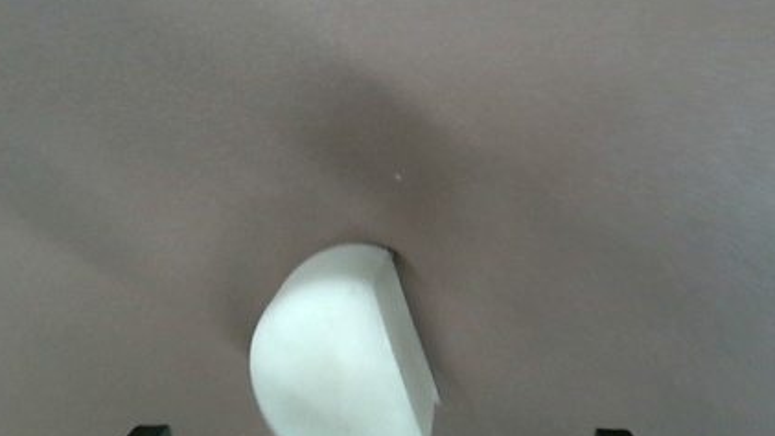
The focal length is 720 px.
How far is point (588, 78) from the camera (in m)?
0.194
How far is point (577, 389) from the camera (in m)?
0.221
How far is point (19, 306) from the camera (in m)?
0.217
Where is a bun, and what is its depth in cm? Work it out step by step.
Pixel: (339, 368)
Edge pixels: (258, 404), (422, 348)
Size in pixels = sqrt((422 - 258)^2 + (404 - 348)^2) = 173 px
Real size: about 4.9 cm
Depth = focal length * real size / size in pixels = 720 * 4.9 / 173 = 20.4 cm
